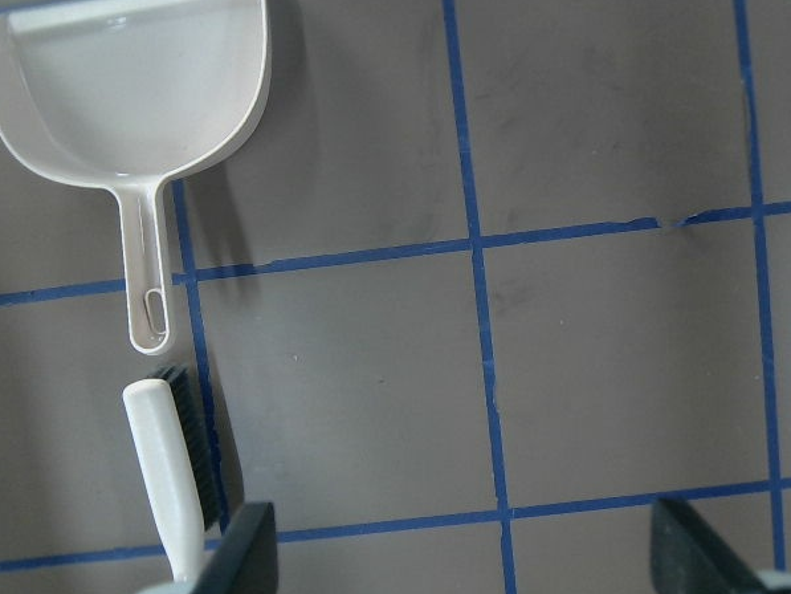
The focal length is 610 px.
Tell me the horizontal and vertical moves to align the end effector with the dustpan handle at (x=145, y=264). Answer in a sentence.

8.5 inches to the left and 2.0 inches up should do it.

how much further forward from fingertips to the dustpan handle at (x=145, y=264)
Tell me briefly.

Roughly 12.1 inches.

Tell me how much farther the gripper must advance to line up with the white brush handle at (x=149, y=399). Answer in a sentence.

It's 12.2 inches.

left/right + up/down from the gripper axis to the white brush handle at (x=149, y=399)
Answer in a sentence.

The alignment correction needed for the white brush handle at (x=149, y=399) in gripper coordinates is 8.6 inches to the left and 2.2 inches down.

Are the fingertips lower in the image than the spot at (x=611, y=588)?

No.

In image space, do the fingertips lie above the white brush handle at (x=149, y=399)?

No.

